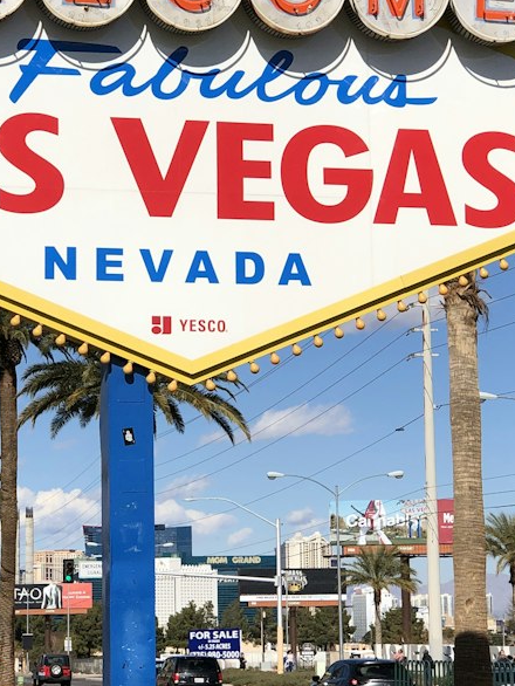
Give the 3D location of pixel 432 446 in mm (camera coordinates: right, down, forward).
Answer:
(4837, 2854, 42307)

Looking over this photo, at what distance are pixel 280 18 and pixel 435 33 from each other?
56.0 inches

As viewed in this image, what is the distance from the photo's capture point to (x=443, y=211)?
12380mm

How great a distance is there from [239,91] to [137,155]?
1008mm

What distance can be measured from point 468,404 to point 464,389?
0.82ft

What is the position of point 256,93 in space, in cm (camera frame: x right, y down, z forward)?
(0, -203, 1217)

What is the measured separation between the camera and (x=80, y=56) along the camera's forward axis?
11.8m

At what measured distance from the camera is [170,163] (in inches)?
470

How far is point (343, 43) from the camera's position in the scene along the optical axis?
40.7ft

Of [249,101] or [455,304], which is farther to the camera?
[455,304]

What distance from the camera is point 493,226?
1245 cm

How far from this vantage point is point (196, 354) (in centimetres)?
1172

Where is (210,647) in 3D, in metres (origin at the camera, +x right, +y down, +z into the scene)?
(-2.05, 13.01, 64.98)

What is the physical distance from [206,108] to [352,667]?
2599 centimetres

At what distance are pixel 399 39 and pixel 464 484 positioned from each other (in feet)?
26.5

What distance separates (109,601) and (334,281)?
309 cm

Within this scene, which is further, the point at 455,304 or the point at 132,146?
the point at 455,304

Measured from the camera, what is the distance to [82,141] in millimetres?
11777

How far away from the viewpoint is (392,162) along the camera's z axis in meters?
12.4

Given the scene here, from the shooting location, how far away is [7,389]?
43246 mm

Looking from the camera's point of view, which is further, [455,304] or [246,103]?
[455,304]
